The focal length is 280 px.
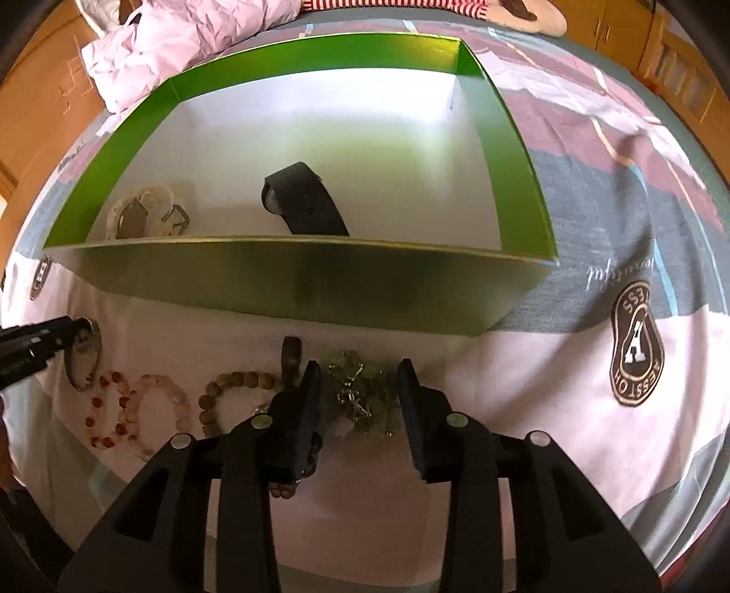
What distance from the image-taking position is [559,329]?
0.404ft

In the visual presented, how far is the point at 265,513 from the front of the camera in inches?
1.67

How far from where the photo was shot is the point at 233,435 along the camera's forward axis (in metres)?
0.065

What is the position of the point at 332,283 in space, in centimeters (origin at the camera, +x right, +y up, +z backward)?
(-0.9, 0.4, -9.0)

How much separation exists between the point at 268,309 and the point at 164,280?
2.10 inches

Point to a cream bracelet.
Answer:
[141, 214]

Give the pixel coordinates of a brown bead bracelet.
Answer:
(226,384)

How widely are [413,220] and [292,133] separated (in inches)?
5.13

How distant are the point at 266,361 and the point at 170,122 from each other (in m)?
0.257

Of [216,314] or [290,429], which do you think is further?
[216,314]

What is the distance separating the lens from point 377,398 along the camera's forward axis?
0.117 m

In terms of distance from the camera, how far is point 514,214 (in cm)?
8.9

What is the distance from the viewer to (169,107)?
18.0 cm

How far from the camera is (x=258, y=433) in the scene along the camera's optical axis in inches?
2.69

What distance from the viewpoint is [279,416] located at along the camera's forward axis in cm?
7.8

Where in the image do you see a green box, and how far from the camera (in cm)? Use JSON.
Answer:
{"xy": [297, 273], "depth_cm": 8.5}

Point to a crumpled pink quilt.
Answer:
(182, 36)

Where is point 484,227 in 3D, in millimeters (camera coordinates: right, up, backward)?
(71, 40, -147)

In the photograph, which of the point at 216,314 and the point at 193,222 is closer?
the point at 216,314

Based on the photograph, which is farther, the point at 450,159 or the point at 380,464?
the point at 450,159

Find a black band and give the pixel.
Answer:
[305, 200]

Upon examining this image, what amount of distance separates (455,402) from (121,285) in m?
0.201
